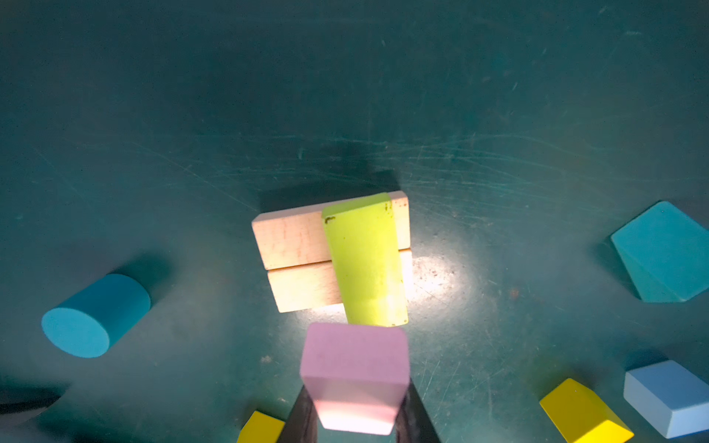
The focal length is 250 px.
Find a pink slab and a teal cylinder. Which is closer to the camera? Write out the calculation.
Pink slab: pixel (355, 370), depth ≈ 6.9 cm
Teal cylinder: pixel (87, 323), depth ≈ 12.5 cm
Comparison: 6.9 < 12.5
Closer: pink slab
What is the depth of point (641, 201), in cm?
13.2
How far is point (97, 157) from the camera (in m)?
0.120
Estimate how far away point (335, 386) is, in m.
0.071
